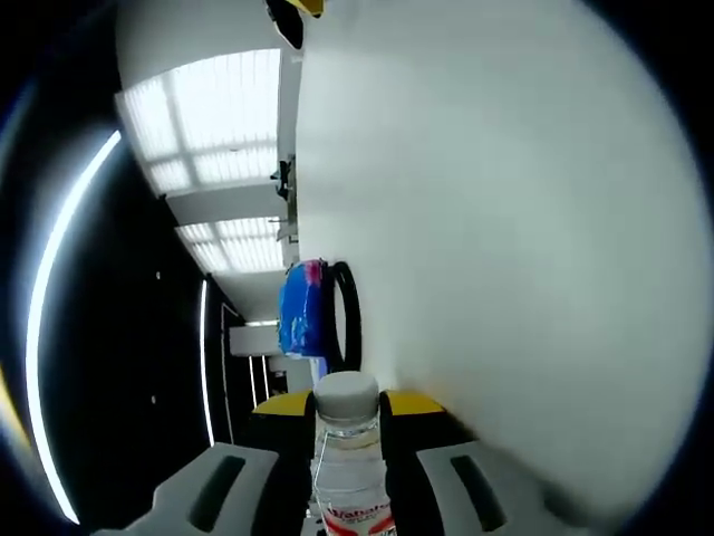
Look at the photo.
| camera depth of point 205,161 | 2.01 meters |
| point 438,127/point 248,312 closer to camera | point 438,127 |
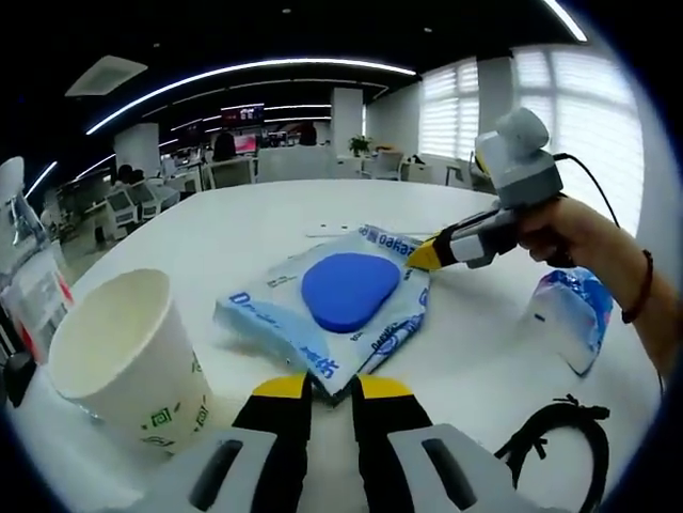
| camera depth of point 210,363 | 0.13 meters |
| point 470,311/point 442,280 closer to camera | point 470,311 |
